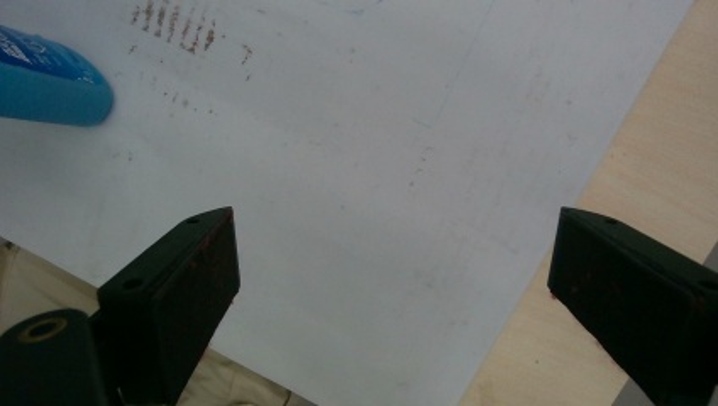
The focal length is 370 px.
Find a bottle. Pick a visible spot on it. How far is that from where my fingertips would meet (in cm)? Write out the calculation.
Where the fingertips would meet: pixel (387, 224), depth ≈ 11.2 cm
Bottle: pixel (46, 80), depth ≈ 26.6 cm
Forward = object depth - fingertip depth = 26.6 - 11.2 = 15.4 cm
Right of the fingertips ≈ -23.6 cm
Down from the fingertips ≈ -9.6 cm
Straight-line distance = sqrt(forward^2 + right^2 + down^2) = sqrt(15.4^2 + (-23.6)^2 + (-9.6)^2) = 29.8 cm
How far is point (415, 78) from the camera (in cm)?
29.0
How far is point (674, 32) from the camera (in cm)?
27.0
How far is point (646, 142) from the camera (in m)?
0.292
